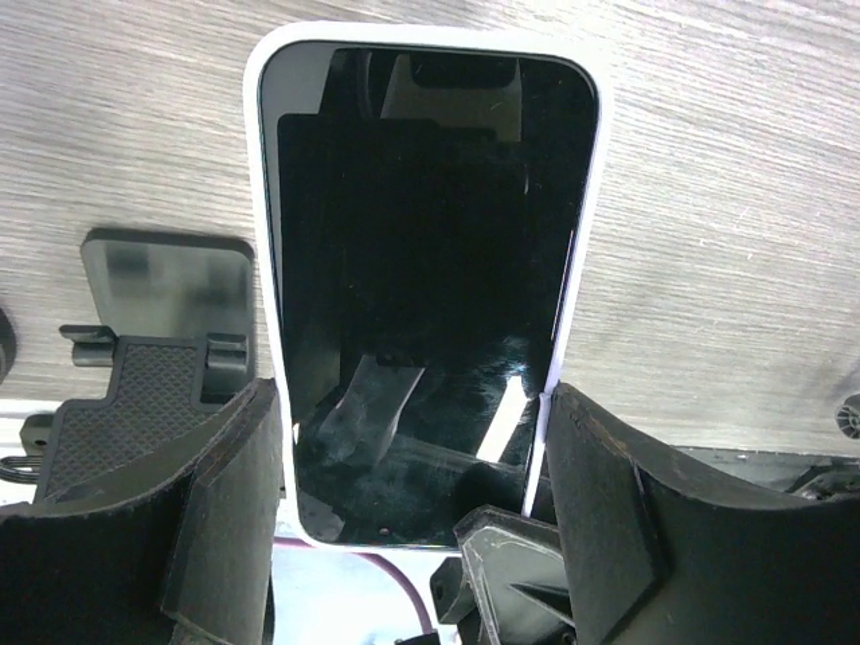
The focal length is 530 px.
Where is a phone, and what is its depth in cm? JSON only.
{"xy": [425, 157], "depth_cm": 10.7}
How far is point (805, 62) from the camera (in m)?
0.211
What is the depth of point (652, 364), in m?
0.337
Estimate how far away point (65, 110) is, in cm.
18.8
